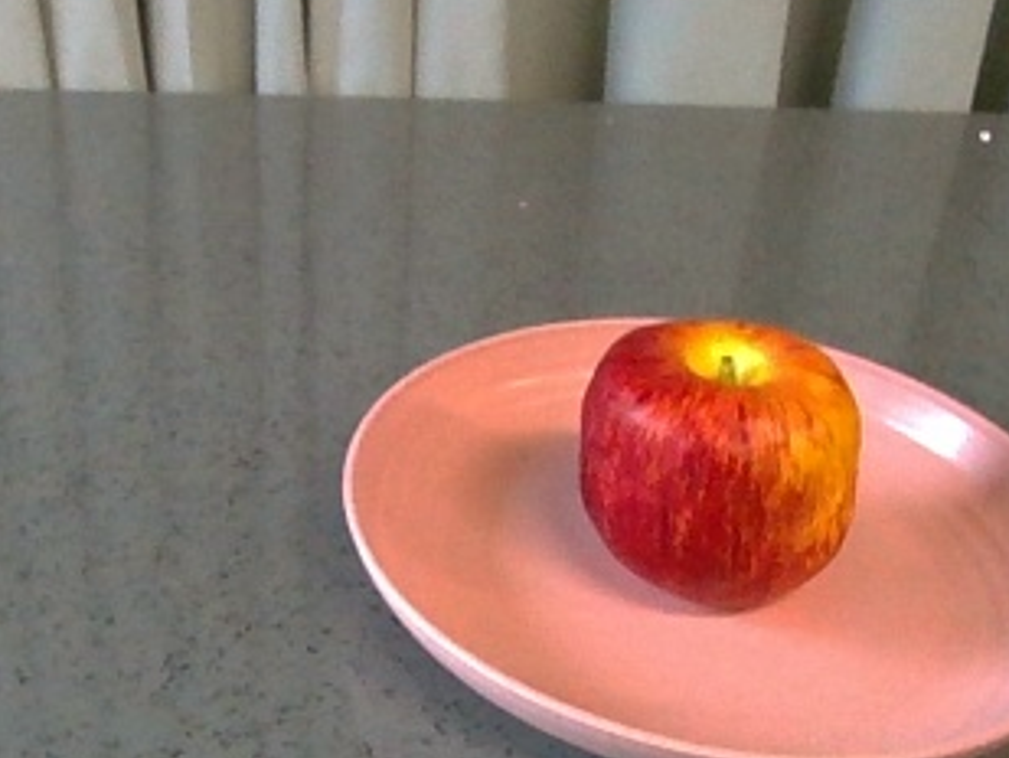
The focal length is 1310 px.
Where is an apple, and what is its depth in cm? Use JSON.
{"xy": [720, 449], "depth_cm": 30.4}
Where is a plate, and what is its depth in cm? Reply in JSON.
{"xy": [899, 668], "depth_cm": 31.8}
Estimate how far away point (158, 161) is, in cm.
63.6
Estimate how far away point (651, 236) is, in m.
0.569
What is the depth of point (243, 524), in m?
0.373
